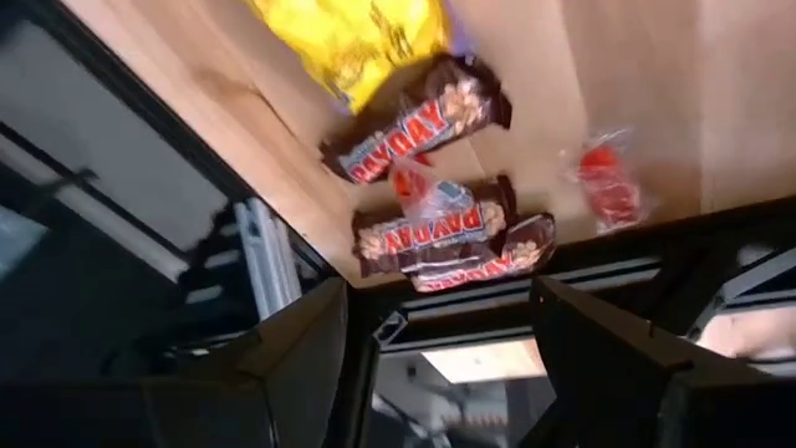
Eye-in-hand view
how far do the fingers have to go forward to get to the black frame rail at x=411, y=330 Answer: 6.3 inches
